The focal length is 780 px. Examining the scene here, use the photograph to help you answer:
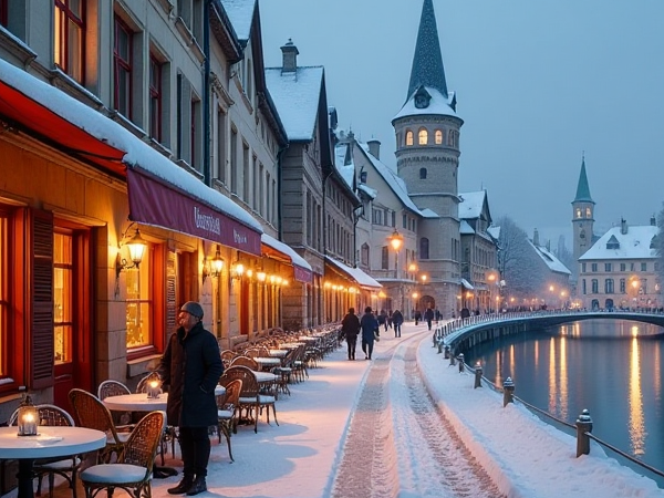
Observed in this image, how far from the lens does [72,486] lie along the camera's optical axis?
6930 millimetres

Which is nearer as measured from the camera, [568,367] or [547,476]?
[547,476]

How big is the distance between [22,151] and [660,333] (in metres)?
77.3

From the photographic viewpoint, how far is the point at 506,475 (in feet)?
28.2

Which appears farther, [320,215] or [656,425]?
[320,215]

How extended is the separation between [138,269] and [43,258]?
3.93m

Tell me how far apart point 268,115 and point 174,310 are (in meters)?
13.6

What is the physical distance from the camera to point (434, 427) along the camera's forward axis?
12.7 meters

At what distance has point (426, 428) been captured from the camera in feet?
41.2

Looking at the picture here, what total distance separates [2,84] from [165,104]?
27.5ft

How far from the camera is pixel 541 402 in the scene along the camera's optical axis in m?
28.1

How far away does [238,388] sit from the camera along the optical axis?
1037 cm

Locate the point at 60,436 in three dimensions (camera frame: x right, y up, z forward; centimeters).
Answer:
(-214, -149, 623)

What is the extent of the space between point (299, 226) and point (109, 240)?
19482mm

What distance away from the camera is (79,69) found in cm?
1037

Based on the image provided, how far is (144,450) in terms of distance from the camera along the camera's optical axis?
6833 mm

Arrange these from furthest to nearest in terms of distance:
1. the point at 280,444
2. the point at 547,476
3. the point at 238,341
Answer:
the point at 238,341 → the point at 280,444 → the point at 547,476

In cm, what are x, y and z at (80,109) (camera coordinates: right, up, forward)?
(-219, 122, 694)

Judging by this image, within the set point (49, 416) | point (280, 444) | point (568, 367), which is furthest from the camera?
point (568, 367)

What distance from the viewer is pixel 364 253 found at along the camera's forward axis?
216 feet

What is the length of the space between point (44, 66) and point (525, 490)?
272 inches

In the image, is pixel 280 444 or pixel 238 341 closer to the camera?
pixel 280 444

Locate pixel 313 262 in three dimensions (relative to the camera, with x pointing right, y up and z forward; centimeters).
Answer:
(-75, -59, 3278)
